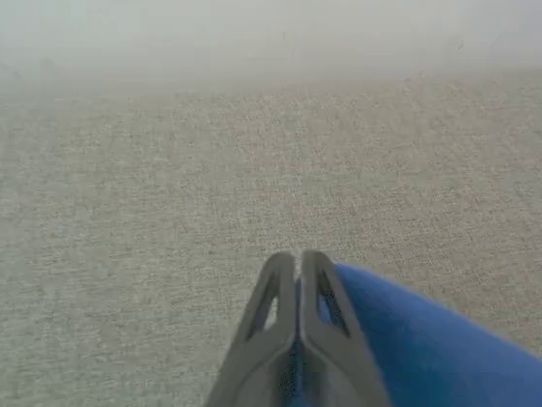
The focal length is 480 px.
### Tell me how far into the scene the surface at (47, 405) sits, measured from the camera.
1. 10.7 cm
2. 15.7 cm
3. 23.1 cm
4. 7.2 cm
2

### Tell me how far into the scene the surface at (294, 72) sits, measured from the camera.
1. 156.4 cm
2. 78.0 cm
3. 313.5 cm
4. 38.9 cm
4

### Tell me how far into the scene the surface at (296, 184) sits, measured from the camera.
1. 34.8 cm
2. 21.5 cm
2

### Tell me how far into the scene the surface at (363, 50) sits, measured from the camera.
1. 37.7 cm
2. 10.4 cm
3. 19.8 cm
1

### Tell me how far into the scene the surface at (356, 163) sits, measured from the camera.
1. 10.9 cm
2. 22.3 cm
2

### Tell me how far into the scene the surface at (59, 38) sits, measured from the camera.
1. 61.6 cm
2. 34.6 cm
2

